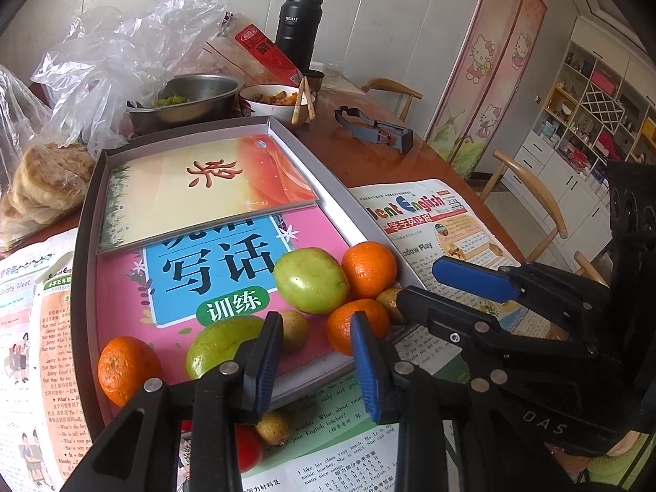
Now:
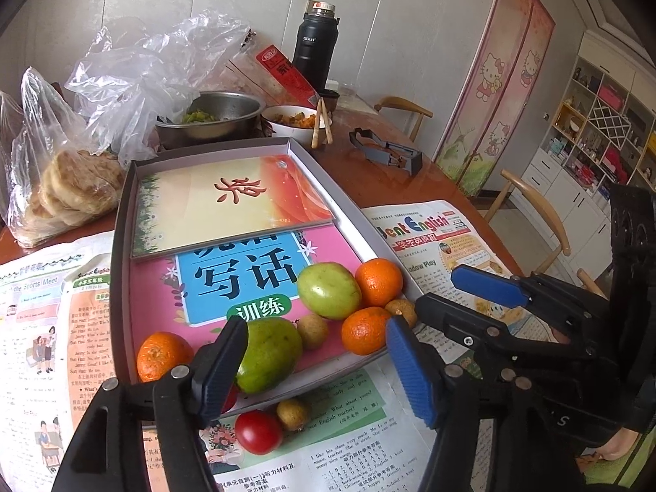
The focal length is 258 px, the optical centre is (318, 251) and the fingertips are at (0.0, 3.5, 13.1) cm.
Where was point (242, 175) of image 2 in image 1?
[217, 157]
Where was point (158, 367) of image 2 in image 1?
[117, 378]
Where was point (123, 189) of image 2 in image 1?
[91, 181]
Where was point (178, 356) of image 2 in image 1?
[136, 365]
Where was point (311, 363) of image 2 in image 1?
[291, 366]
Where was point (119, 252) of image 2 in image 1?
[85, 247]
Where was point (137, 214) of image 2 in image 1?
[106, 206]
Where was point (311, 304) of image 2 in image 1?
[289, 298]
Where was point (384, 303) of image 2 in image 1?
[376, 294]
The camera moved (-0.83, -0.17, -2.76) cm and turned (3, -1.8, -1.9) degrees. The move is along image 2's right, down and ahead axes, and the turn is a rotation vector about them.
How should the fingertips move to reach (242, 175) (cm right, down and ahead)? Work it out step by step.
In image 1: (217, 157)
Lens distortion: too large to triangulate
Depth ~ 28.8 cm
Right of the camera ~ -9.0 cm
Down from the camera ~ -9.0 cm
From the fingertips = (right, down, depth) - fingertips = (-9.0, -9.0, 28.8) - (0.0, 3.5, 13.1) = (-9.0, -12.5, 15.7) cm
Between the fingers? no
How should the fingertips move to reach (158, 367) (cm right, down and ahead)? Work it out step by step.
In image 1: (117, 378)
Lens distortion: too large to triangulate
Depth ~ 11.4 cm
Right of the camera ~ -9.0 cm
Down from the camera ~ 6.5 cm
From the fingertips = (right, down, depth) - fingertips = (-9.0, 6.5, 11.4) - (0.0, 3.5, 13.1) = (-9.0, 3.0, -1.7) cm
Between the fingers? no
